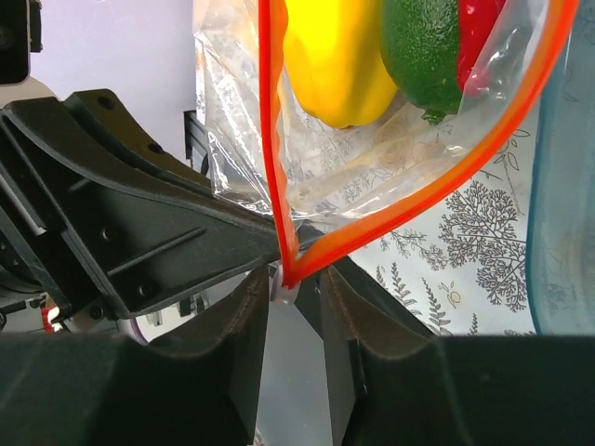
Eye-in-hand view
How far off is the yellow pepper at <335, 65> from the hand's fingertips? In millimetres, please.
My estimate: 126 millimetres.
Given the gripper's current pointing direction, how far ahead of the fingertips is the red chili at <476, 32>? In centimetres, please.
The red chili at <476, 32> is 5.1 centimetres ahead.
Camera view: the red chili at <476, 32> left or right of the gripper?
Right, that's it.
